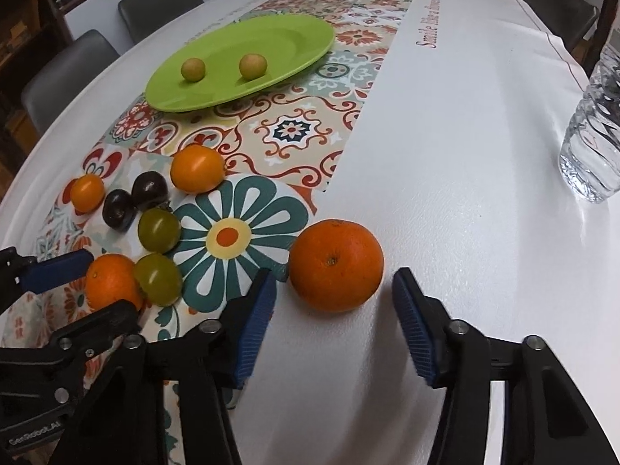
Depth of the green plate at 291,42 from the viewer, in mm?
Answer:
278 mm
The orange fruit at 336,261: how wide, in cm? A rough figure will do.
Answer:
4 cm
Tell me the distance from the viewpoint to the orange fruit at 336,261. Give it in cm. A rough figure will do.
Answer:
10 cm
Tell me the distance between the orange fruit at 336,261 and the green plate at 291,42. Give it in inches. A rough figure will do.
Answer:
11 in
